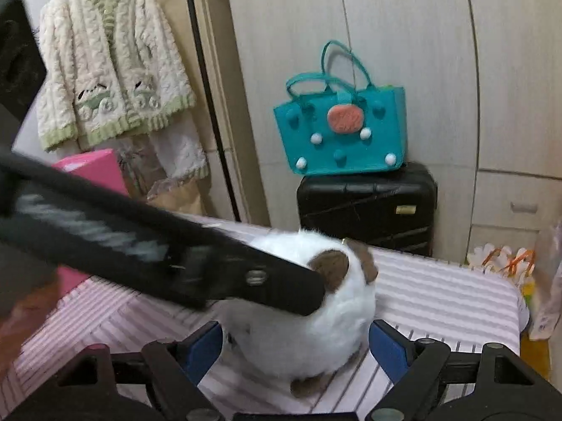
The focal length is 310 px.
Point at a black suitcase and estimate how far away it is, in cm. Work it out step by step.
Location: (387, 209)
Endpoints: (297, 197), (434, 210)
Size in pixels = sqrt((434 - 297)^2 + (210 - 197)^2) = 138 px
Physical size ≈ 33.4 cm
Depth = focal length * physical size / size in pixels = 310 * 33.4 / 138 = 75.0 cm
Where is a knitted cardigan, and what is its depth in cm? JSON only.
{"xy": [116, 78], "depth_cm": 75.6}
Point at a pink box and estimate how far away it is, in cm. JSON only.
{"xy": [98, 167], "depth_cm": 25.9}
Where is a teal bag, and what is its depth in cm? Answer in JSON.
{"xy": [347, 131], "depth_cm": 65.4}
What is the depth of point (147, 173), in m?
1.30
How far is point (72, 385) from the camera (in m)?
0.07
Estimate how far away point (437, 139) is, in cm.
75.9
